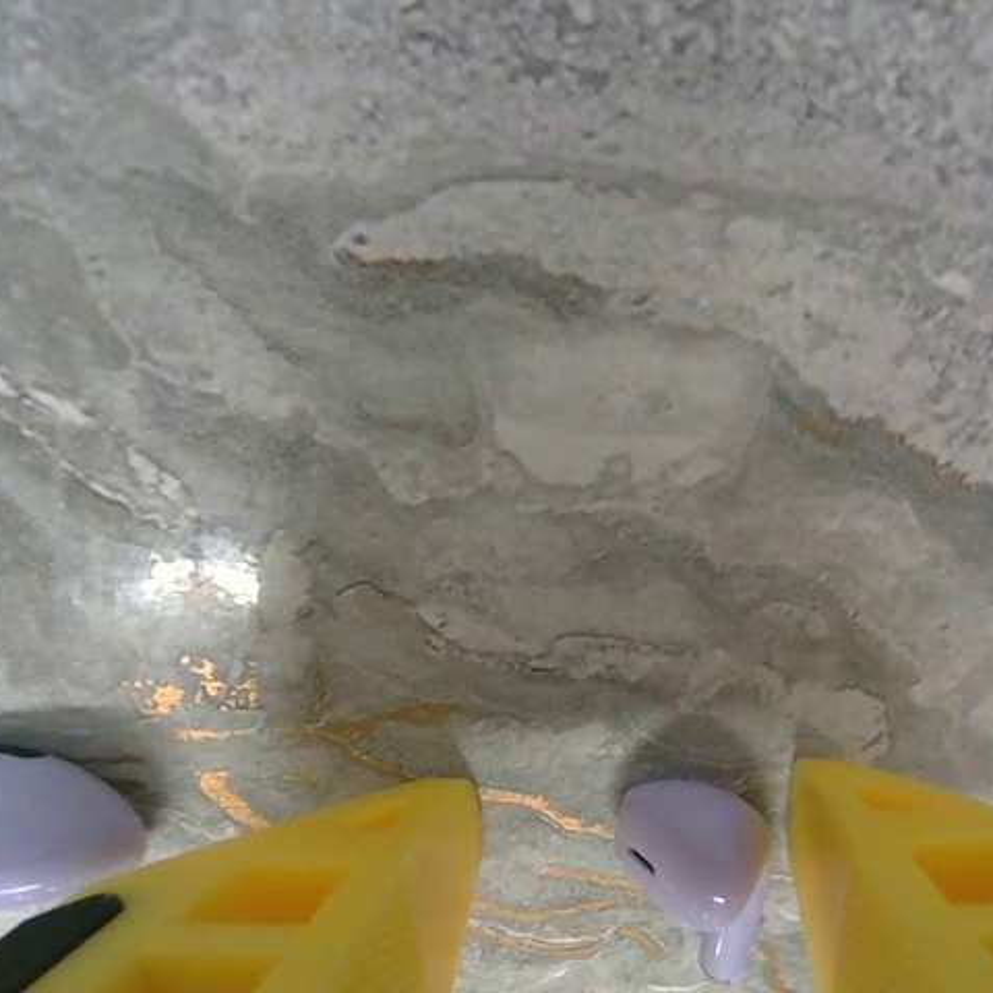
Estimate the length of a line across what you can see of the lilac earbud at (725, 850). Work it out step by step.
Real size ~ 1.5 cm
Endpoints: (657, 903), (764, 821)
Size in pixels = sqrt((764 - 657)**2 + (903 - 821)**2) = 135 px
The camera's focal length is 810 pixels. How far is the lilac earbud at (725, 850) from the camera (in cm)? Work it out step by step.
Depth = focal length * real size / size in pixels = 810 * 1.5 / 135 = 9.0 cm
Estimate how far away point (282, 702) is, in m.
0.084
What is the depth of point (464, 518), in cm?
7.7
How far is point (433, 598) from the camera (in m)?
0.080
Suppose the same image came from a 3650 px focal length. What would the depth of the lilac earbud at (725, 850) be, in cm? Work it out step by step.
Depth = focal length * real size / size in pixels = 3650 * 1.5 / 135 = 40.6 cm
